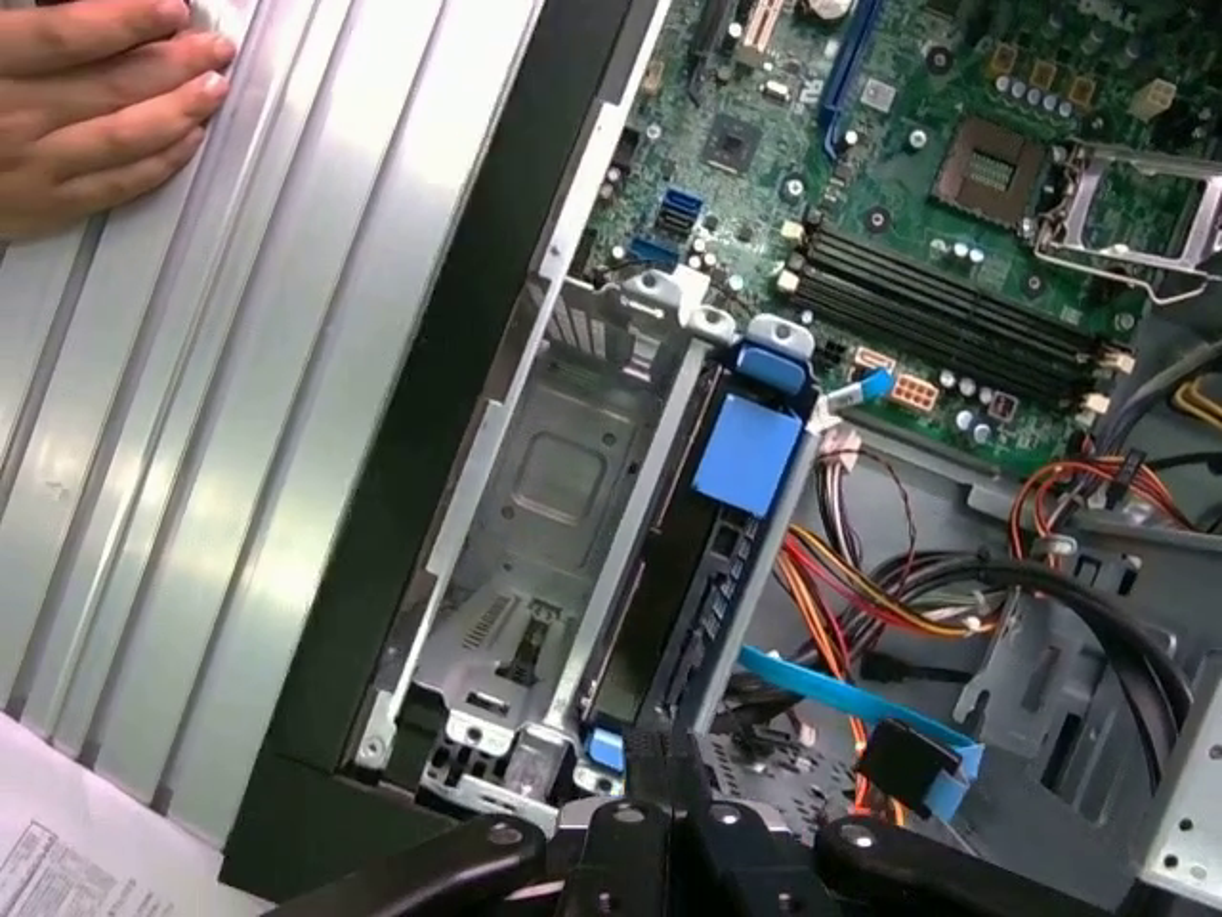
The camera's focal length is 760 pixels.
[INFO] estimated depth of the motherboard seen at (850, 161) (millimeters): 330
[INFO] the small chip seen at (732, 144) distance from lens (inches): 12.9
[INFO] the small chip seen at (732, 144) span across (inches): 0.8
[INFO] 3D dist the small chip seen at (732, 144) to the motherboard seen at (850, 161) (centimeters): 5.3
